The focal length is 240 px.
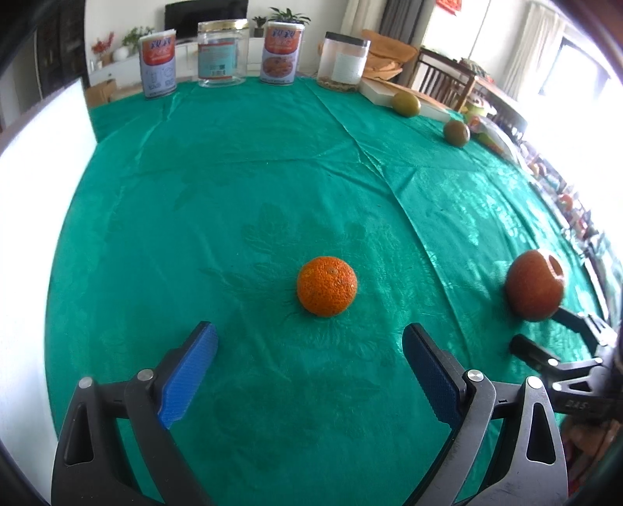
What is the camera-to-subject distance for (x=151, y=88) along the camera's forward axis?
0.256m

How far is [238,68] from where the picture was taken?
0.303 m

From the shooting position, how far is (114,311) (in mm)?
106

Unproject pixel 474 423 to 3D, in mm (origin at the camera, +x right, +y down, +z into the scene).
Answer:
(47, 47, 43)

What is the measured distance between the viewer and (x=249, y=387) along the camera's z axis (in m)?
0.103

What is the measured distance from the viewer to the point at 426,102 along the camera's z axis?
37.2 cm

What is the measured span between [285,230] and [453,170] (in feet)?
0.848

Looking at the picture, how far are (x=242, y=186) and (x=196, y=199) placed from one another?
38 mm

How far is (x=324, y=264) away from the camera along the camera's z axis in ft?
0.407

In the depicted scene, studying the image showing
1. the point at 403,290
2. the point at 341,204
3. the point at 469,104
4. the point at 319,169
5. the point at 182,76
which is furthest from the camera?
the point at 469,104

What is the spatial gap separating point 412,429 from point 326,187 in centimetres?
18.4

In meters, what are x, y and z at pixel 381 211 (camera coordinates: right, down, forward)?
(0.060, -0.038, 0.188)

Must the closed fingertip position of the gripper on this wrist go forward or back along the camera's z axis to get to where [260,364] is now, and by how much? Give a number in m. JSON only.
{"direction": "back", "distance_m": 0.020}

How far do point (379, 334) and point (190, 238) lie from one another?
0.432 feet

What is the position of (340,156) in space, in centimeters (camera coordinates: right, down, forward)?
(3.2, -10.2, 22.5)

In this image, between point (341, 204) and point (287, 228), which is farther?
point (341, 204)

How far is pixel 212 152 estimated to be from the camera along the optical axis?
198 millimetres

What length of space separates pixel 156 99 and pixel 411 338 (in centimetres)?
44.8

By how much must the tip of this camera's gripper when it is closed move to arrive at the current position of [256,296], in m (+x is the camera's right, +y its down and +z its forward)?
(-0.029, -0.013, 0.001)

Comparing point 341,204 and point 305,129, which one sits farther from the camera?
point 305,129

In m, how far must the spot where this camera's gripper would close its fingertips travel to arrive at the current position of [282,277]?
0.029

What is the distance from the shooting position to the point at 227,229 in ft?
0.501

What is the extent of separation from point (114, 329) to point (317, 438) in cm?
12.6

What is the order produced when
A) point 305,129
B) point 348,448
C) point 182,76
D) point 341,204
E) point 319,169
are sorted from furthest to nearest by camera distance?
point 182,76
point 305,129
point 319,169
point 341,204
point 348,448

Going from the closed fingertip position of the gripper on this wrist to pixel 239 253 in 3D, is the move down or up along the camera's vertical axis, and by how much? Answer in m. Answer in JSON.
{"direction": "up", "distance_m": 0.037}

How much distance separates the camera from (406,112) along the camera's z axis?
13.28 inches
